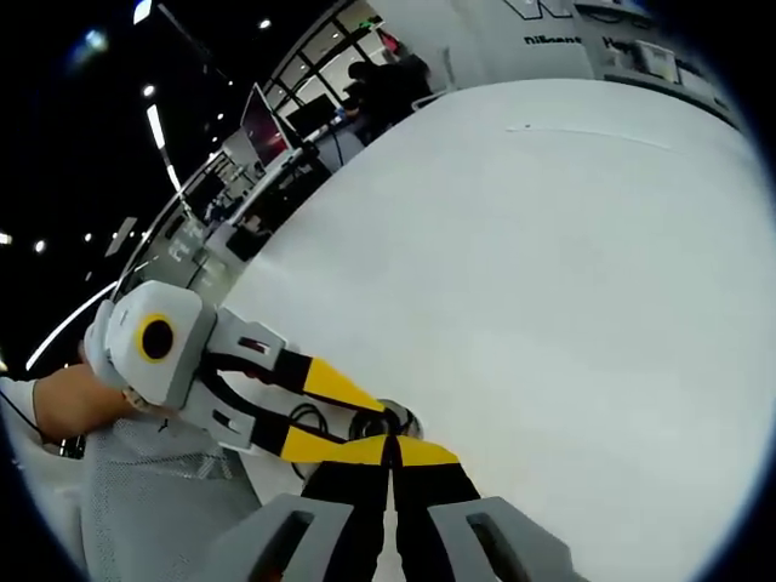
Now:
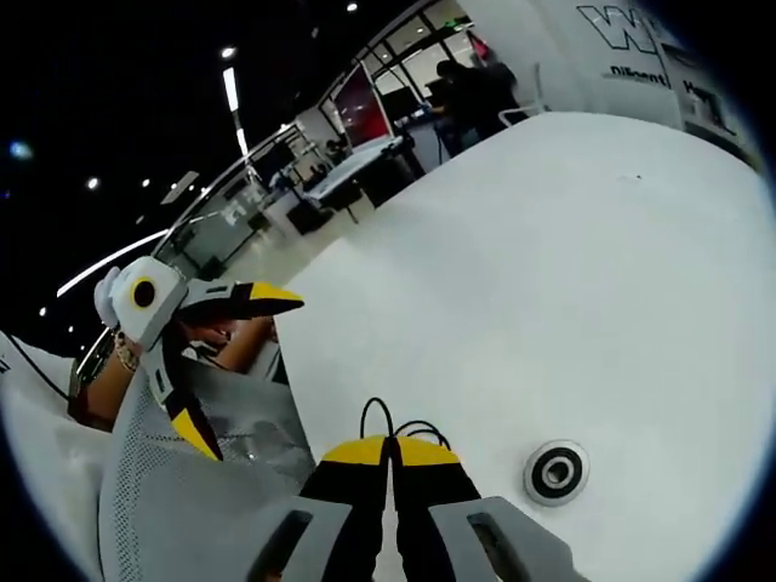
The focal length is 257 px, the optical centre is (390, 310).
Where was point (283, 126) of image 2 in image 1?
[211, 155]
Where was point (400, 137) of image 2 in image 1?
[300, 149]
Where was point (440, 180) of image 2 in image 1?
[343, 179]
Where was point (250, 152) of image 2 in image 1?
[183, 187]
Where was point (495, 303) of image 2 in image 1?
[367, 280]
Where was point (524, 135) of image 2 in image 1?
[426, 117]
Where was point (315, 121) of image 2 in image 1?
[241, 145]
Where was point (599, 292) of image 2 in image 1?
[470, 242]
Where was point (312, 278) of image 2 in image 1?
[241, 298]
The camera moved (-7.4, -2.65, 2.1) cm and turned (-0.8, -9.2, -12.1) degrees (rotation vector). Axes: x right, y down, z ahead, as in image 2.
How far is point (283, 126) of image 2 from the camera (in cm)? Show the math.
Same point in image 1: (211, 155)
Lens distortion: too large to triangulate
Depth by eye: about 387.5 cm
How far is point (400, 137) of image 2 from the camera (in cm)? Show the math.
Same point in image 1: (300, 149)
Lens distortion: too large to triangulate
Depth by eye: about 51.7 cm
